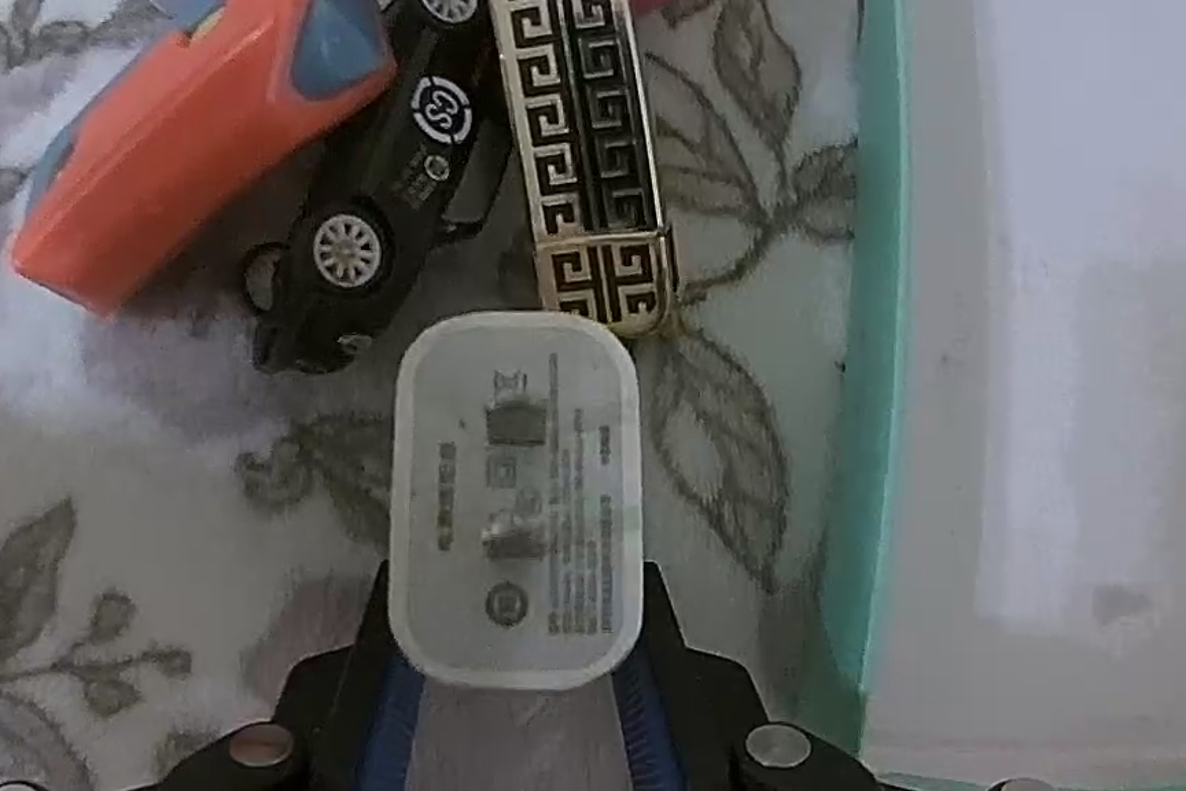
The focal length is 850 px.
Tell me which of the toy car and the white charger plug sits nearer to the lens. the white charger plug
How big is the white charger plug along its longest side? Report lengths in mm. 42 mm
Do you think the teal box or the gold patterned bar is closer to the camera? the gold patterned bar
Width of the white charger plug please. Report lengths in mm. 27 mm
